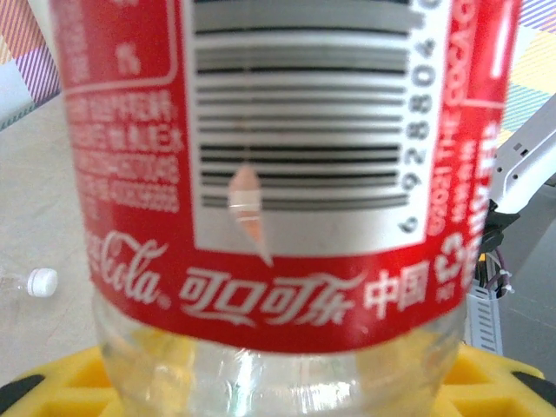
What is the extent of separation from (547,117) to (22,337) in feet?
1.993

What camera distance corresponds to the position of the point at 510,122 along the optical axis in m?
0.649

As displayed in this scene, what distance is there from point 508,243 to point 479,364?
0.623 m

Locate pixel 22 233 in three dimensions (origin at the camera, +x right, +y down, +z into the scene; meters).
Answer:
(-0.342, 0.032, 0.460)

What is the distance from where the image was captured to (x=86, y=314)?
15.74 inches

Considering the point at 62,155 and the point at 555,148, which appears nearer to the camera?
the point at 555,148

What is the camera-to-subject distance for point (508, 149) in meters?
0.378

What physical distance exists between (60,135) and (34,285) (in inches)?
12.89

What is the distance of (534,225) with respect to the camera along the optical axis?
2.004 ft

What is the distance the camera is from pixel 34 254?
1.445ft

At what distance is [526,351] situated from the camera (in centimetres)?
44.9

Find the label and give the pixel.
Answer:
(287, 174)

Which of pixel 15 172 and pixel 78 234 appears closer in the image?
pixel 78 234

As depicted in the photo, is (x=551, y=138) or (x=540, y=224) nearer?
(x=551, y=138)

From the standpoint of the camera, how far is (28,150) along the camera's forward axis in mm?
562

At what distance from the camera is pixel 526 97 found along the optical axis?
604 mm

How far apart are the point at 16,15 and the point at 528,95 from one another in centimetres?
90.0

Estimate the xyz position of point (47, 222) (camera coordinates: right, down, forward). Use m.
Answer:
(-0.317, 0.019, 0.475)
